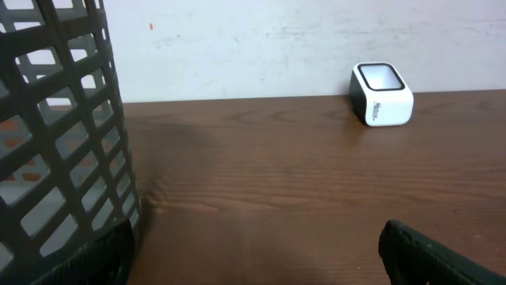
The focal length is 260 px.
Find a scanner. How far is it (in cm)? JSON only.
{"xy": [382, 94], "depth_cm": 44.5}
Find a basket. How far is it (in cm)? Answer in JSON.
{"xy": [54, 135], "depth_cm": 13.8}
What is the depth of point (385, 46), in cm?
57.6
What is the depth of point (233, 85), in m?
0.59
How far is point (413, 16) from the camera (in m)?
0.55
